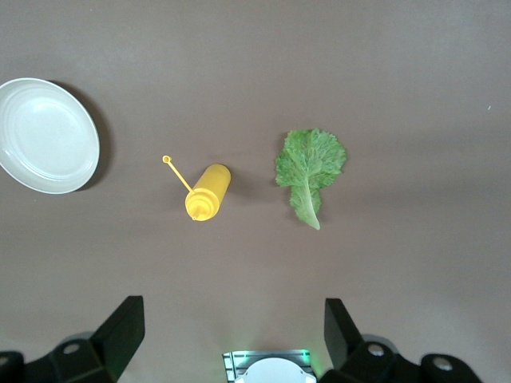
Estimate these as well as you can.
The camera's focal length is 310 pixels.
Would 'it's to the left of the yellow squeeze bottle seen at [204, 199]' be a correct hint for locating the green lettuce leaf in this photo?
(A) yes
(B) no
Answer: (B)
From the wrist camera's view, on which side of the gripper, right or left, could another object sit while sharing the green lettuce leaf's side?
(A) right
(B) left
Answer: (A)
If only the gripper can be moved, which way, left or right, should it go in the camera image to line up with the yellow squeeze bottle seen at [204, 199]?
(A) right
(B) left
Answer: (B)
